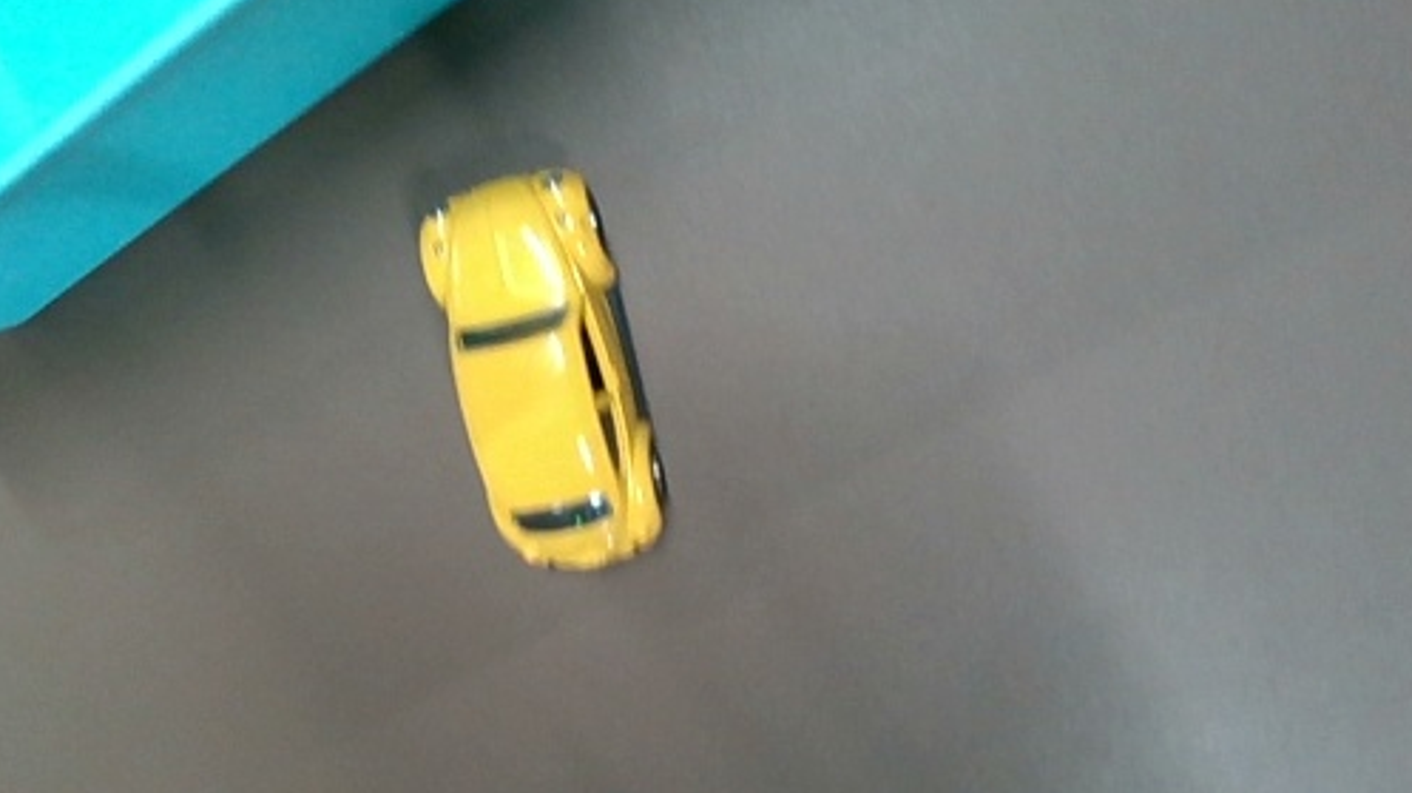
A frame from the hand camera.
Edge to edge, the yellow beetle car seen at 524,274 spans 50 mm.
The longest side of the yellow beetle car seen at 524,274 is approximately 106 mm.
